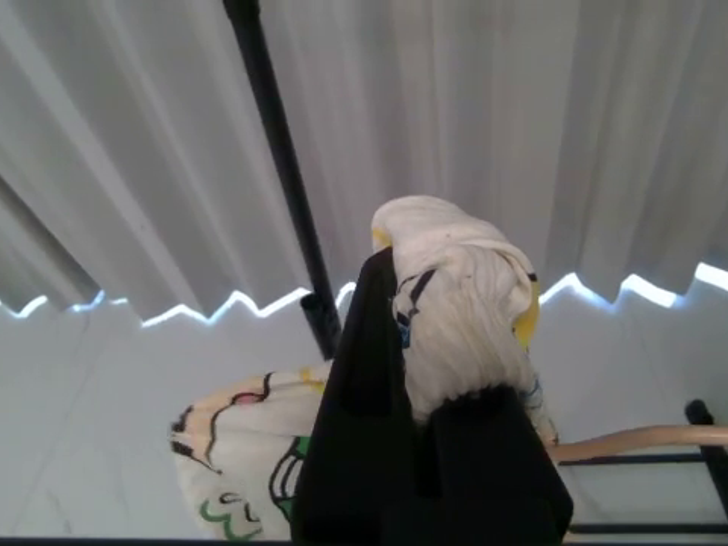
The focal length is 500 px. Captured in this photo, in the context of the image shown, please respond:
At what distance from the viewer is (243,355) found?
1446 millimetres

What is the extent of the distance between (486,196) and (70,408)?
131.2cm

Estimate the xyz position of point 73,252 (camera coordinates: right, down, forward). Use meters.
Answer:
(-0.816, -0.058, 1.370)

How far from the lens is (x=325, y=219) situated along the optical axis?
131.2 centimetres

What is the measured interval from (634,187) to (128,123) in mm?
1155

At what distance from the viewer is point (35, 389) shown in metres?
1.471

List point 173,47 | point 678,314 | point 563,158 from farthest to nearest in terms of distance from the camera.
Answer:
point 678,314 → point 563,158 → point 173,47

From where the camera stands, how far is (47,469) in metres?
1.314

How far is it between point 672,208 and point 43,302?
192.1 cm

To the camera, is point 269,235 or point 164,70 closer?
point 164,70

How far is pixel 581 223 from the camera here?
1.299 meters

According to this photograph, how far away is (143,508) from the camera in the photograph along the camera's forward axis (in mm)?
1220

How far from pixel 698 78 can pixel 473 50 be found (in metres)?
0.442

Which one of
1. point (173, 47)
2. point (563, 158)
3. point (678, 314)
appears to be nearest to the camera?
point (173, 47)

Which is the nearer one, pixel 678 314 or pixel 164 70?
pixel 164 70

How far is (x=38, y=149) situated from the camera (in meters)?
1.110

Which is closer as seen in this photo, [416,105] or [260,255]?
[416,105]

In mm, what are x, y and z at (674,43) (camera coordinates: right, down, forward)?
(568, -421, 903)

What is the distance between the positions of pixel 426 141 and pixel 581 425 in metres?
0.776

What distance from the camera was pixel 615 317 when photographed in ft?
4.533

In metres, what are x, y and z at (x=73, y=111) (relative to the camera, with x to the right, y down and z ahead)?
(-0.617, -0.344, 1.035)

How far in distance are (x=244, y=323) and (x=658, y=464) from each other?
3.729 feet

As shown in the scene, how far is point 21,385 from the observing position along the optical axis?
1486 millimetres
